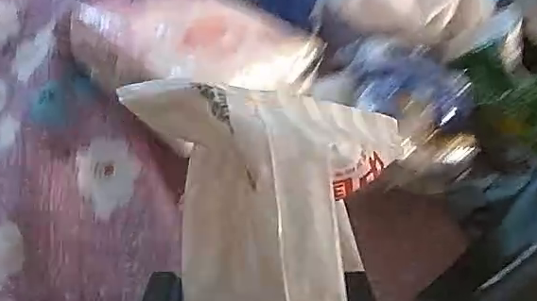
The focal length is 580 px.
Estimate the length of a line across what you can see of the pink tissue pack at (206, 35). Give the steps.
True size ≈ 8.2 cm
Edge pixels: (69, 37), (304, 34)
Size in pixels = √((304 − 69)² + (37 − 34)²) = 235 px
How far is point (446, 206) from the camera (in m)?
0.216
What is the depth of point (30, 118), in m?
0.187
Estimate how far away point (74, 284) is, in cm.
15.6
